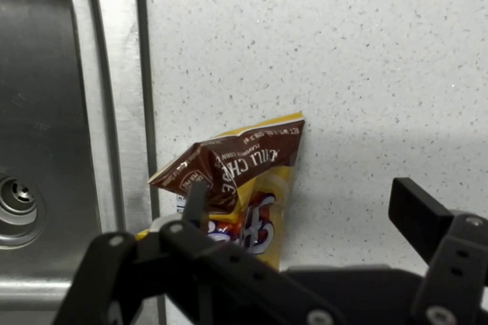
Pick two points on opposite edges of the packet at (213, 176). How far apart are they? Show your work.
Actual size ≈ 9.4 cm
Endpoints: (163, 168), (289, 190)
Size in pixels = √((289 - 163)² + (190 - 168)²) = 128 px
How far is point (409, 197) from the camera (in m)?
0.143
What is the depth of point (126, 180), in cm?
26.7
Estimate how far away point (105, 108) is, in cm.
25.3
